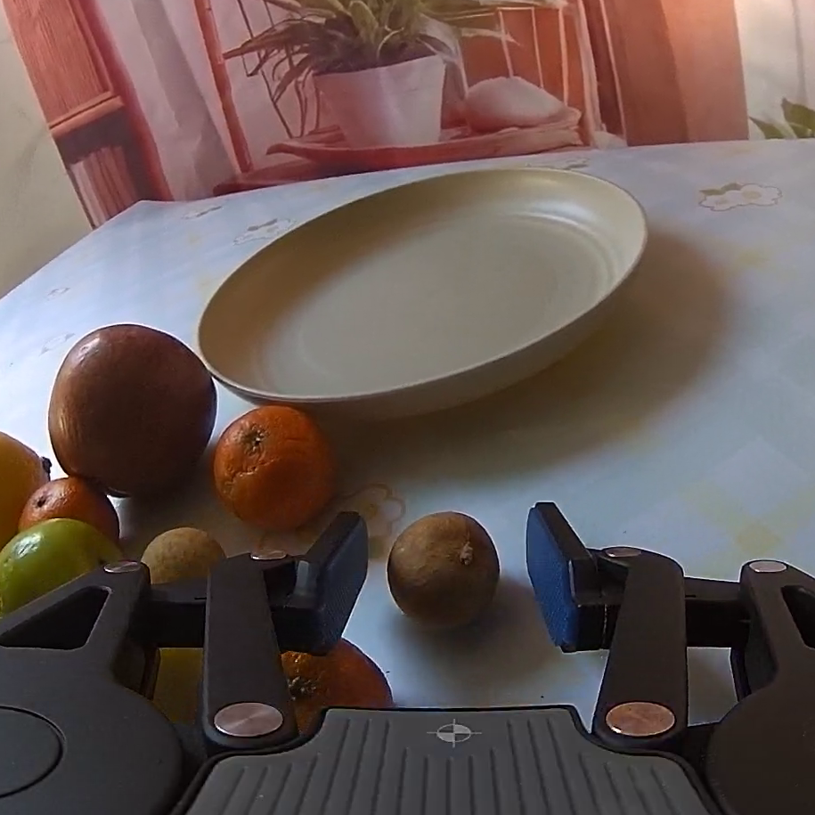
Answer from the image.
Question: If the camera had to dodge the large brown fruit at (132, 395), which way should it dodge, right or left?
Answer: right

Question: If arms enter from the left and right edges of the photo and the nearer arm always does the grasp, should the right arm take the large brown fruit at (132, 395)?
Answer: no

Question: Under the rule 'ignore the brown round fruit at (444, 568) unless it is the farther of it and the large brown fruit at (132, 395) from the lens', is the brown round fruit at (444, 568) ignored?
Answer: yes

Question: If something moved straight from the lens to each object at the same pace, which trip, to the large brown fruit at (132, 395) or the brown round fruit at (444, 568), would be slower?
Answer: the large brown fruit

